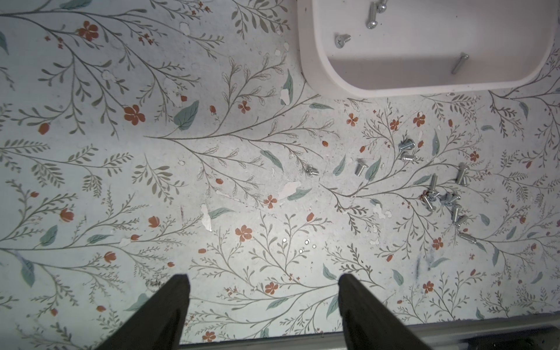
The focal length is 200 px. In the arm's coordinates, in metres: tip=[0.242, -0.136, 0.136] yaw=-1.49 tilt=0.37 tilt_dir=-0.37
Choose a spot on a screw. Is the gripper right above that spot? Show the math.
Screw: pixel (372, 23)
Where the gripper would land: (248, 203)
Gap right in the image ≈ 0.136 m
Gap up in the image ≈ 0.185 m
Image right, in the arm's axes = (cos(yaw), sin(yaw)) = (cos(-1.49), sin(-1.49)) = (0.081, -0.997)
Image up, in the arm's axes = (-sin(yaw), cos(yaw)) = (0.997, 0.081)
Move = gap right * image right + gap up * image up = 0.136 * (0.081, -0.997) + 0.185 * (0.997, 0.081) = (0.195, -0.121) m
New position = tip + move = (0.242, -0.136) + (0.195, -0.121) = (0.437, -0.257) m
Distance to move = sqrt(0.195^2 + (-0.121)^2) = 0.229 m
Lined up (within 0.02 m)? 0.229 >= 0.02, so no
